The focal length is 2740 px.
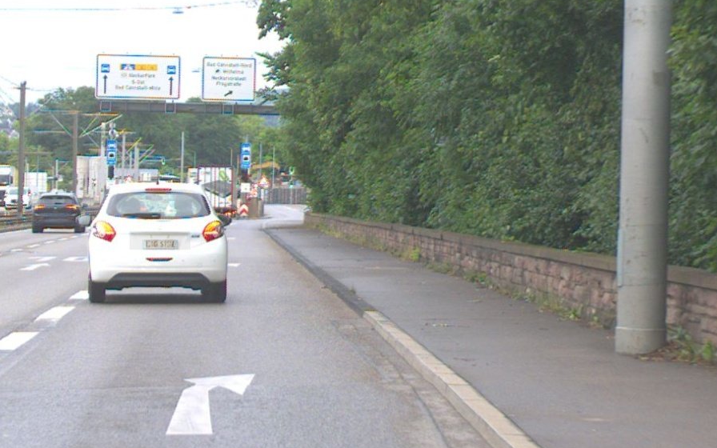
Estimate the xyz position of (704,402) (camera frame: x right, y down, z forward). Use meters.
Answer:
(2.13, 1.09, 16.93)

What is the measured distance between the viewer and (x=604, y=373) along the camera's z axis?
18742mm

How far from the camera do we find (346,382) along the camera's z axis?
1898 centimetres

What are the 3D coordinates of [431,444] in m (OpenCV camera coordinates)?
(0.39, 1.17, 14.67)

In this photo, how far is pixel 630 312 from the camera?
2526cm

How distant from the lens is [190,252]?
3212 centimetres

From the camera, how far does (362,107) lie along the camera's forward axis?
258ft

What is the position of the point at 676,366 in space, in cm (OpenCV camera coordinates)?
(229, 102, 1982)

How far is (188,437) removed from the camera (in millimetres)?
14558

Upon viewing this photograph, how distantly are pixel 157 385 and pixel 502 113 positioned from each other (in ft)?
79.9

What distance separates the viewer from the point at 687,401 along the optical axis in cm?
1659

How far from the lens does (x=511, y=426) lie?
14.7 metres

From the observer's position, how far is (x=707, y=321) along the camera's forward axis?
69.5 feet
